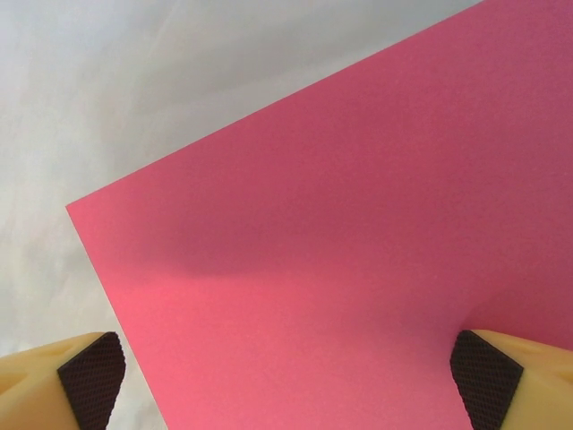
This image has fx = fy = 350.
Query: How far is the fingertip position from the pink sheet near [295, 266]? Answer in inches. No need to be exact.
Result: About 1 in.
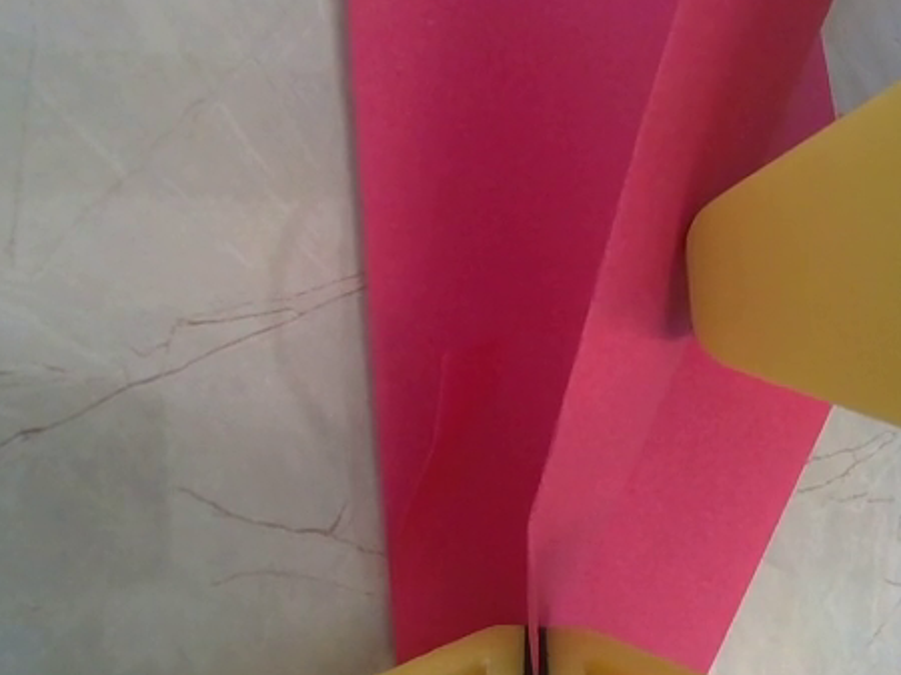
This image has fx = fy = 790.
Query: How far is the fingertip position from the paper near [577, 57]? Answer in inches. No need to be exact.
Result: About 3 in.
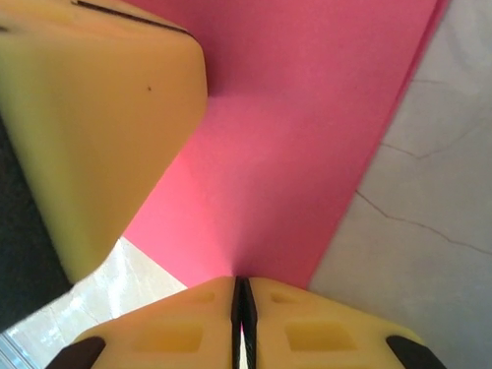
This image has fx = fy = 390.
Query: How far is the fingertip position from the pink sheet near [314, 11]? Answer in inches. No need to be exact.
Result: About 3 in.
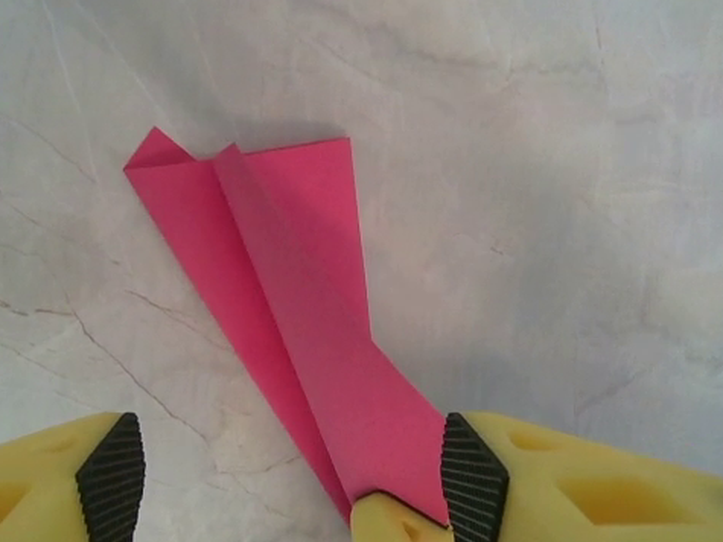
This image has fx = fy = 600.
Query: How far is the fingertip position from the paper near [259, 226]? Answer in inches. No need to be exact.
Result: About 4 in.
